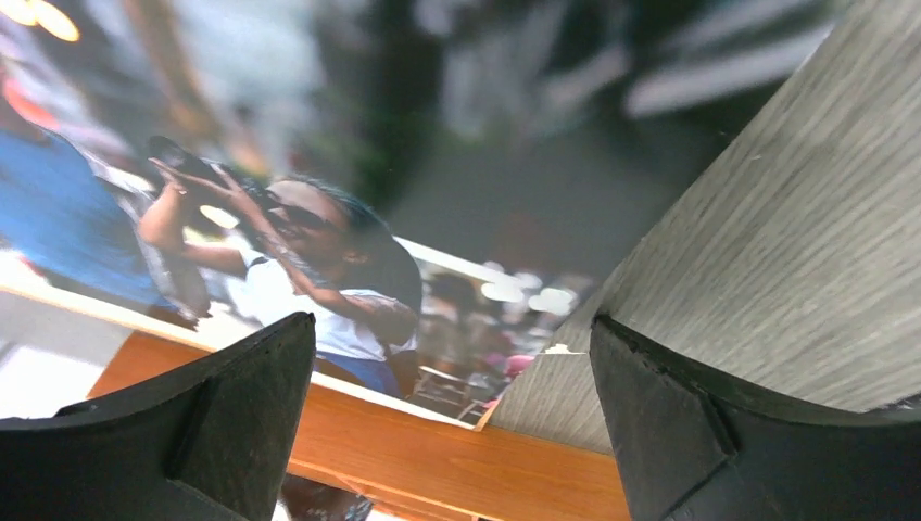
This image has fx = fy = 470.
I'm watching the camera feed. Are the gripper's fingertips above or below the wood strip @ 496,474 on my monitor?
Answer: above
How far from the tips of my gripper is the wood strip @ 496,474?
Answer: 15.5 cm
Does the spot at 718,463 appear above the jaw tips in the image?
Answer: no
